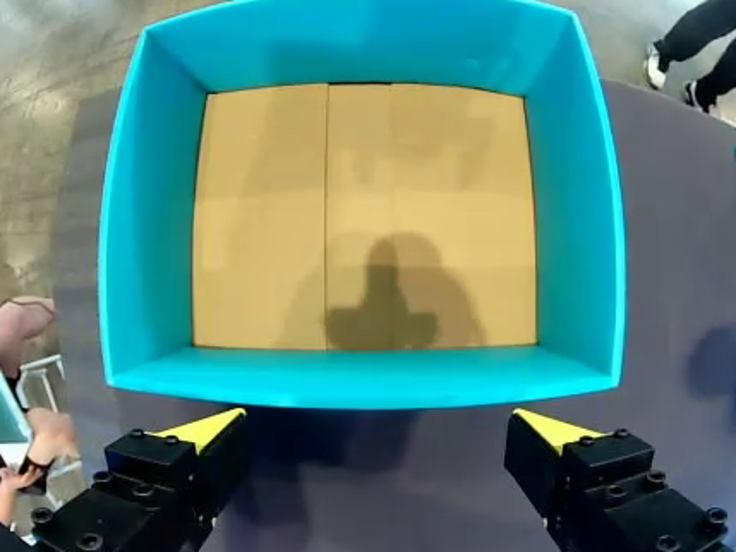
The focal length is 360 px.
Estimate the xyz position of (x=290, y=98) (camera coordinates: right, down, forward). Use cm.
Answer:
(-8.3, -18.8, 34.6)

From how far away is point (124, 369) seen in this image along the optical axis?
22.8cm

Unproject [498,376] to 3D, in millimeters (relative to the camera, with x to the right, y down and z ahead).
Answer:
(92, 71, 238)

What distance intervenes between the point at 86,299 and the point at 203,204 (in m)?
0.214

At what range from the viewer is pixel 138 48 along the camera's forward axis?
0.718 feet

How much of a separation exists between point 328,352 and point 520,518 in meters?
0.311

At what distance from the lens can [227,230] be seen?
34.7 cm

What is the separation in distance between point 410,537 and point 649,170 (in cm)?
53.2

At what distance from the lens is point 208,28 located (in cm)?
23.7

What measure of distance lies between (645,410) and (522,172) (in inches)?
13.21

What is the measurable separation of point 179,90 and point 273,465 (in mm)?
403

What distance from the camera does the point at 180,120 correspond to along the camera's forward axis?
30.7 cm

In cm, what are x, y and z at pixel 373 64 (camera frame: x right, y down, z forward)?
(0.3, -20.7, 31.3)

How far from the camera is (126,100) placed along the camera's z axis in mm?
219

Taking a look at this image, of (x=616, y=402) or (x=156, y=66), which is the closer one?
(x=156, y=66)

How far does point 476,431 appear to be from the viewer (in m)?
0.341

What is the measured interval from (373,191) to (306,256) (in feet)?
0.294

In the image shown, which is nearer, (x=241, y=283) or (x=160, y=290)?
(x=160, y=290)

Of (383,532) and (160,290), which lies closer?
(160,290)

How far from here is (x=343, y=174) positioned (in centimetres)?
34.5

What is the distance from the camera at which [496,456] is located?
1.114 feet
